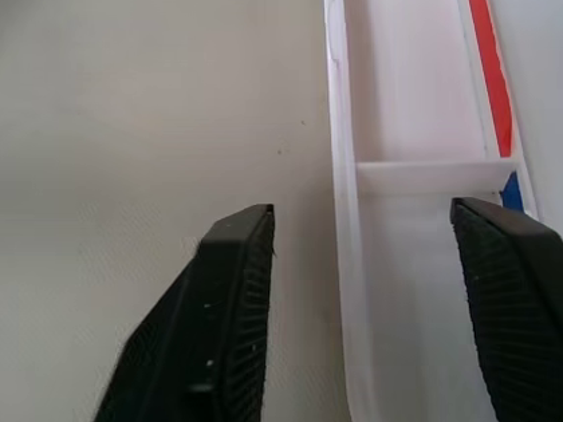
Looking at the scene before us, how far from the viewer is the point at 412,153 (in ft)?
0.399

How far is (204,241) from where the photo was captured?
0.264 ft

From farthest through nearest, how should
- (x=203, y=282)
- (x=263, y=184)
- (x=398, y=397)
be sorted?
(x=263, y=184) > (x=398, y=397) > (x=203, y=282)

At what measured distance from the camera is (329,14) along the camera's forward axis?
13.8 centimetres

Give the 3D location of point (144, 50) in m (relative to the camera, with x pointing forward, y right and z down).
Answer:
(0.140, -0.036, -0.043)

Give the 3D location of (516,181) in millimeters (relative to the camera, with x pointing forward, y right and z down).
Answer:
(117, 54, -7)

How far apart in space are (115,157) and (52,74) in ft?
0.104

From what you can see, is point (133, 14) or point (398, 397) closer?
point (398, 397)

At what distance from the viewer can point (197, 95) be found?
0.438 feet

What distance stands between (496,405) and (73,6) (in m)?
0.142

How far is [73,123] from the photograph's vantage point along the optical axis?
13.3 centimetres

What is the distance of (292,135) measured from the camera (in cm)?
12.7

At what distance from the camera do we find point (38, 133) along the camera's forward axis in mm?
133

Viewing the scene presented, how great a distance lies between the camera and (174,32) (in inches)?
5.58

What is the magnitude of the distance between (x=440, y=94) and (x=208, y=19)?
2.58 inches

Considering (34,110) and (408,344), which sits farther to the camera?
(34,110)

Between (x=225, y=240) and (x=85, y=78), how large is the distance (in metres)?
0.082

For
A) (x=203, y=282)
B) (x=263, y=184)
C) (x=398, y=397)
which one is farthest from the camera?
(x=263, y=184)

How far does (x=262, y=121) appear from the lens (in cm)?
12.9

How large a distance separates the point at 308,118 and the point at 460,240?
50 mm

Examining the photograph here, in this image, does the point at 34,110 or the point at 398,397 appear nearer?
the point at 398,397

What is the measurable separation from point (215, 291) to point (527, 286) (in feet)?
0.132

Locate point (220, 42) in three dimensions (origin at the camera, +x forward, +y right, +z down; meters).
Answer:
(0.139, -0.016, -0.045)
